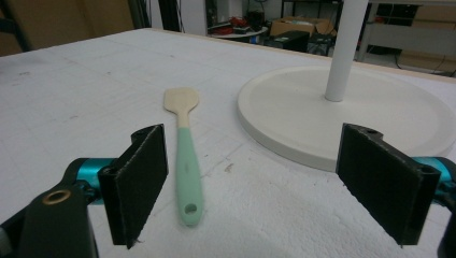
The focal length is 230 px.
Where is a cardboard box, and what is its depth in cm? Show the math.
Pixel: (288, 24)
Edges: (272, 25), (332, 25)
Span in the image = 332 - 272 = 60 px
Actual span ≈ 64.6 cm
Depth = focal length * actual span / span in the image = 230 * 64.6 / 60 = 247.6 cm
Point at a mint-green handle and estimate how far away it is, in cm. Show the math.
Pixel: (187, 167)
Edges: (176, 177), (199, 175)
Span in the image = sqrt((199 - 176)^2 + (177 - 175)^2) = 23 px
Actual span ≈ 1.7 cm
Depth = focal length * actual span / span in the image = 230 * 1.7 / 23 = 17.0 cm
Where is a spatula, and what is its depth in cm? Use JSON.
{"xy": [181, 97], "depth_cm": 29.1}
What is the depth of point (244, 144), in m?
0.21
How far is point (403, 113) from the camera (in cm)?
21.9
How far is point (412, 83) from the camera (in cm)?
30.0
